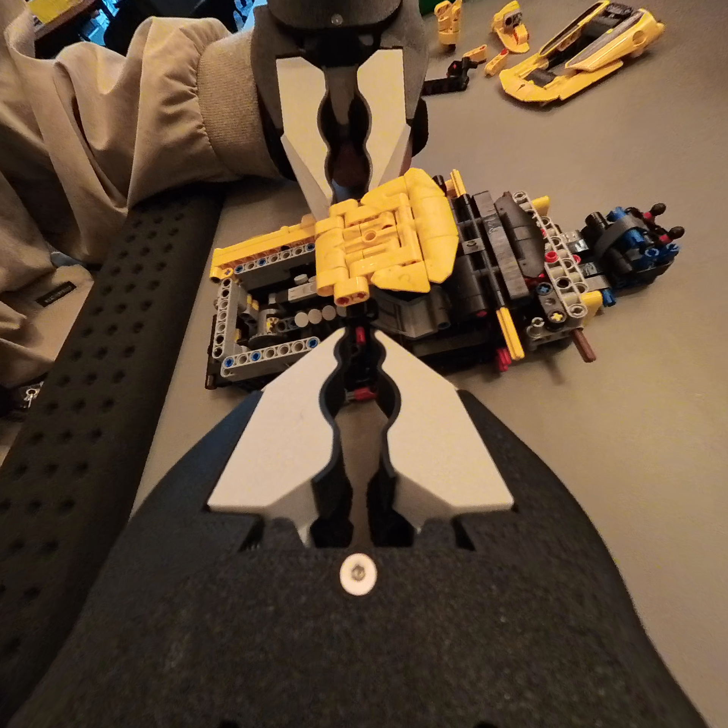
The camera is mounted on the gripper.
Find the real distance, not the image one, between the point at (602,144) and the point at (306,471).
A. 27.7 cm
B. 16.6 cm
A.
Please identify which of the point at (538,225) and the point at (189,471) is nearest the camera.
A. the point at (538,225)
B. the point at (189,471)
B.
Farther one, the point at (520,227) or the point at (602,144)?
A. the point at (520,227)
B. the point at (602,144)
B.
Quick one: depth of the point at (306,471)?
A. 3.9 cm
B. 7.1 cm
B.
